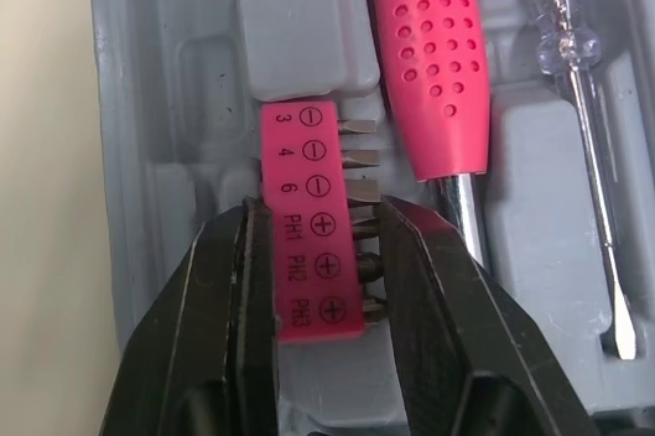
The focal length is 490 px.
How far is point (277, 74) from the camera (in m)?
0.099
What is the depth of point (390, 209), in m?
0.091
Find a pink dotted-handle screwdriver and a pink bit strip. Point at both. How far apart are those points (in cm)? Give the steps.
Pink dotted-handle screwdriver: at (425, 26), depth ≈ 10.0 cm
Pink bit strip: at (310, 201), depth ≈ 9.5 cm
Difference in the image plane ≈ 4.3 cm
Depth difference = 10.0 - 9.5 = 0.5 cm
Distance = √(difference in the image plane² + depth difference²) = √(4.3² + 0.5²) = 4.3 cm
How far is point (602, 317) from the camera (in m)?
0.096
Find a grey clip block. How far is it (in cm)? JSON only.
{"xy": [292, 32], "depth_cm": 10.0}
